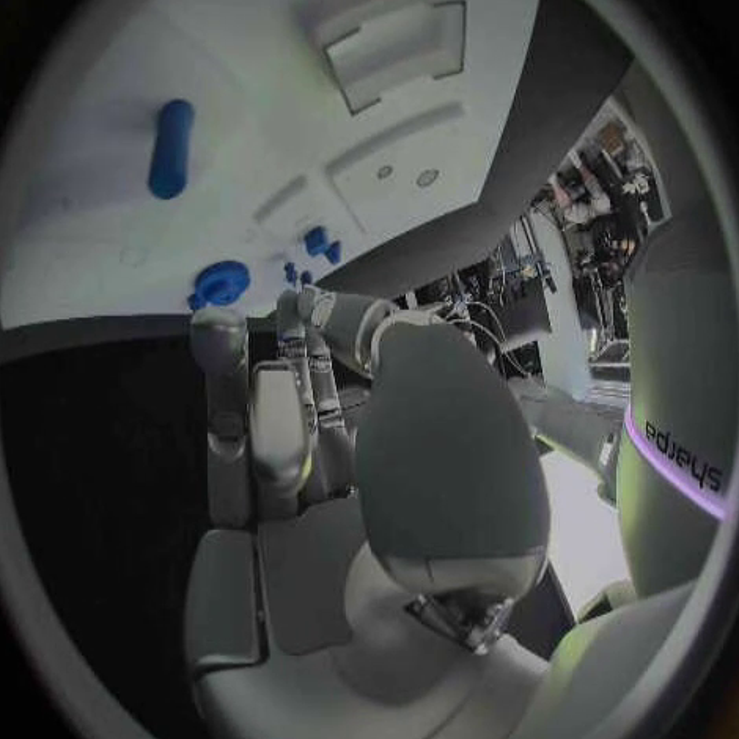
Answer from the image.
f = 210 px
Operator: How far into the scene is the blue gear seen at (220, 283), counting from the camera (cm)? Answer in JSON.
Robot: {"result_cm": 18.3}
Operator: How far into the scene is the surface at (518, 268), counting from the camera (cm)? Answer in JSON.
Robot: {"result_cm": 120.7}
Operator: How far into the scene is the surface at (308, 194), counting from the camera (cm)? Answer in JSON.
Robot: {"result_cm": 14.5}
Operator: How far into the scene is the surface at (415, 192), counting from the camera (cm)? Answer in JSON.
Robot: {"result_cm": 18.8}
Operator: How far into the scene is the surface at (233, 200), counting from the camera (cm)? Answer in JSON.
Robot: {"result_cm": 11.4}
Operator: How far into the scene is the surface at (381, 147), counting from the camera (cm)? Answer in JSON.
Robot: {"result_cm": 12.1}
